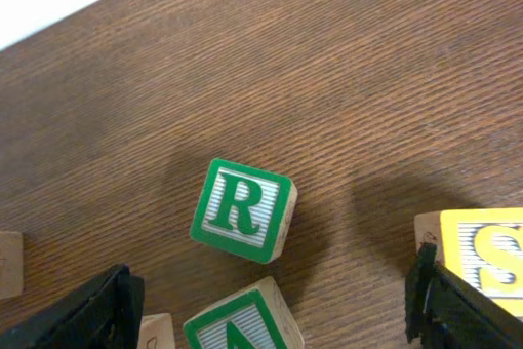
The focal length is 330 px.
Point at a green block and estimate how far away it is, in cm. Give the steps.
Location: (249, 195)
Endpoints: (232, 252), (256, 168)
Span in the image = √((256 − 232)² + (252 − 168)²) = 87 px
Physical span ≈ 3.1 cm
Depth = focal length × physical span ÷ span in the image = 330 × 3.1 ÷ 87 = 11.8 cm
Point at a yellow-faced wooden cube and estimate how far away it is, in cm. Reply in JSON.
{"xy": [497, 242], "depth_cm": 10.0}
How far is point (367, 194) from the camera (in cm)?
13.8
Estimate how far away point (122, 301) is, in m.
0.09
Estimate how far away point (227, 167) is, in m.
0.12
